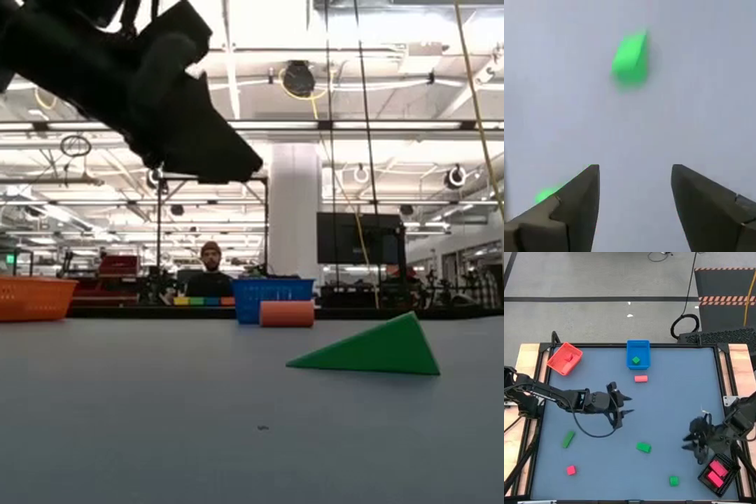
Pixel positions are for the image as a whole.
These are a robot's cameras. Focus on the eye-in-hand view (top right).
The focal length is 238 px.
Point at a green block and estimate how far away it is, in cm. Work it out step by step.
Location: (631, 57)
Opposite edges: (613, 58), (647, 58)
Size in pixels = 647 - 613 = 34 px
True size ≈ 3.7 cm
Depth = focal length * true size / size in pixels = 238 * 3.7 / 34 = 25.9 cm
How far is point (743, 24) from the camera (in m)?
0.22
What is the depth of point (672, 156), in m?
0.21
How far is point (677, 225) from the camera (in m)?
0.20
